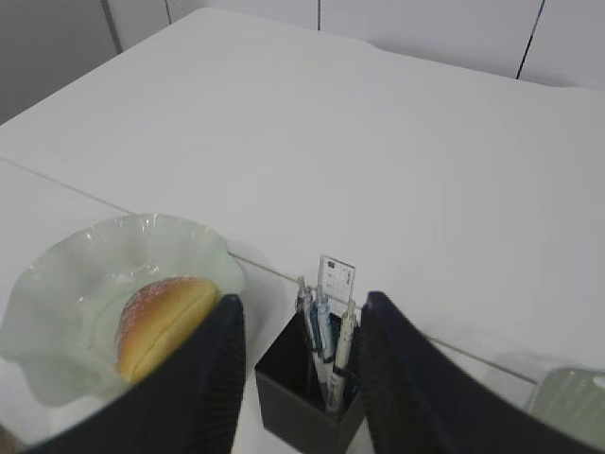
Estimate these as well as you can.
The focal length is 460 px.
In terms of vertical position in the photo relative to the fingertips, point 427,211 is further up.
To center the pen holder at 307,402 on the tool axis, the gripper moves 0.7 cm right and 18.4 cm down.
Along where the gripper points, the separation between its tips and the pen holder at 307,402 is 14.0 cm.
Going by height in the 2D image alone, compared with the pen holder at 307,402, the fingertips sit higher.
